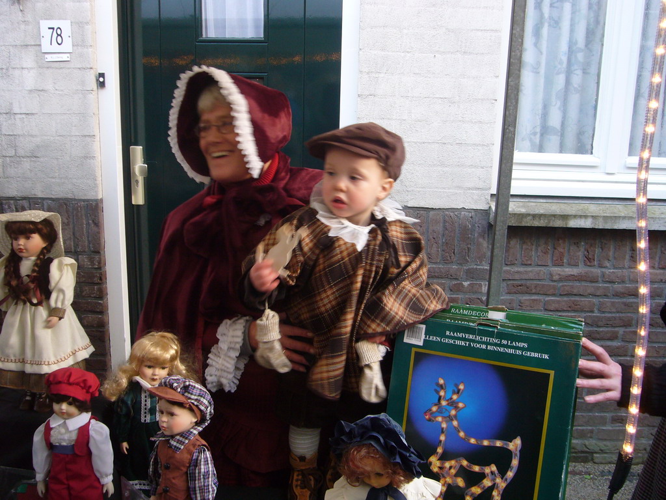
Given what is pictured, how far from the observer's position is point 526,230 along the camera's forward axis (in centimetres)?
286

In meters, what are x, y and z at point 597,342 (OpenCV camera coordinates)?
(1.49, 0.52, 2.96)

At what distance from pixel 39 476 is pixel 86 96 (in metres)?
1.94

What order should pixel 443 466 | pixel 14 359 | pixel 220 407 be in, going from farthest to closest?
1. pixel 14 359
2. pixel 220 407
3. pixel 443 466

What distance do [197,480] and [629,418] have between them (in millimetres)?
1239

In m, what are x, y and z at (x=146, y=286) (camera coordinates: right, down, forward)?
(-1.06, 0.21, 3.01)

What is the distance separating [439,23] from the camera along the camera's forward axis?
2.67 m

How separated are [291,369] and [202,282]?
425 mm

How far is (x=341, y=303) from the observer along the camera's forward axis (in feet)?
4.91

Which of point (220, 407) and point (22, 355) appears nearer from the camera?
point (220, 407)

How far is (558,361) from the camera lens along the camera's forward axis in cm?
143

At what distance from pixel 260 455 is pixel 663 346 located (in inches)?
96.1

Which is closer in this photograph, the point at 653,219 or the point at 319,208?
the point at 319,208

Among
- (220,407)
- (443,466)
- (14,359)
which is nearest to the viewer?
(443,466)

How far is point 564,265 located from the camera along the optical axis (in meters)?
2.89

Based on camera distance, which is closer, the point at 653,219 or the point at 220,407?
the point at 220,407

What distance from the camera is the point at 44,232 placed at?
2.55 metres

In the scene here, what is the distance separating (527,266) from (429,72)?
1.17 m

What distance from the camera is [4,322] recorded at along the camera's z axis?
2.65 metres

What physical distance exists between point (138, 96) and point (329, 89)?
0.97m

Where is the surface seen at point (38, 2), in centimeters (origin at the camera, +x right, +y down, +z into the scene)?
(-153, -128, 274)

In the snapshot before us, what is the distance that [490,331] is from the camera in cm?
150

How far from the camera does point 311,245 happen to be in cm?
150
